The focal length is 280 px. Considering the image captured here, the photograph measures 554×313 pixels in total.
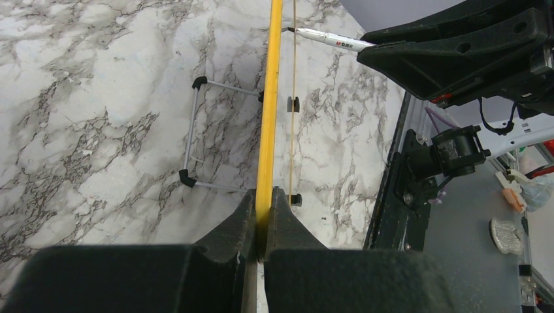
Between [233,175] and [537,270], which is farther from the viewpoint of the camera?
[537,270]

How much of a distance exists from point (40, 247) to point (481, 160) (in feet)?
2.034

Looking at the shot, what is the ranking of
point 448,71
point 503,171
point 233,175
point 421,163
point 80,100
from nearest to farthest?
1. point 448,71
2. point 80,100
3. point 233,175
4. point 421,163
5. point 503,171

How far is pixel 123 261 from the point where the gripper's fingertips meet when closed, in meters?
0.117

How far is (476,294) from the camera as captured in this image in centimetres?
61.0

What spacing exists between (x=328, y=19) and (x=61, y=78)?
1.754 ft

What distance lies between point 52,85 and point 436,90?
39.0 cm

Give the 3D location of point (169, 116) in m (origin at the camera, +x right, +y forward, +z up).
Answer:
(-0.141, 0.361, 0.056)

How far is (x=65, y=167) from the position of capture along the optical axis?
285 mm

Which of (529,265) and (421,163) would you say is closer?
(421,163)

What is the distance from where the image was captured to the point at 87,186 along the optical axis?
289 millimetres

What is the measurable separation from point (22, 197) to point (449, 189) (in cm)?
77.8

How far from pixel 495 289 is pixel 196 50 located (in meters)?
0.821

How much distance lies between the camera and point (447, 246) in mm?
605

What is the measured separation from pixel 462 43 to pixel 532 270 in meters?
0.870

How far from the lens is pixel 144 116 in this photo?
1.128 feet

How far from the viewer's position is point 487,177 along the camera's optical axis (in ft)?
2.725

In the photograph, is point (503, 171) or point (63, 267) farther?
point (503, 171)

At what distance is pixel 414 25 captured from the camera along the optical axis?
0.235 metres

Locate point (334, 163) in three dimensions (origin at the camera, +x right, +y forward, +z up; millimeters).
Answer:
(96, 499, -6)

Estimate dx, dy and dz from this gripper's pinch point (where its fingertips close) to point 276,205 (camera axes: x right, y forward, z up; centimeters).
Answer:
(0.6, -3.4, 0.0)

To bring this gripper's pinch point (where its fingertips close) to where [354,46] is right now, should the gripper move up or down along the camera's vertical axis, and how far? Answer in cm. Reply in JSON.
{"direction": "up", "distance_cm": 11.9}

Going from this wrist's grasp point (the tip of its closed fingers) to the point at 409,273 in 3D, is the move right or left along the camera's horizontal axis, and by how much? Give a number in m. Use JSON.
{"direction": "right", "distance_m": 0.022}

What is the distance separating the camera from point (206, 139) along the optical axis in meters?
0.380

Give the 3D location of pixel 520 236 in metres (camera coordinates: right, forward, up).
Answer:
(0.697, 0.811, -0.222)

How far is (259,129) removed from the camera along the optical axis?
0.433 metres

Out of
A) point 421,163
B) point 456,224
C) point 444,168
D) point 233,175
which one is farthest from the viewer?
point 456,224
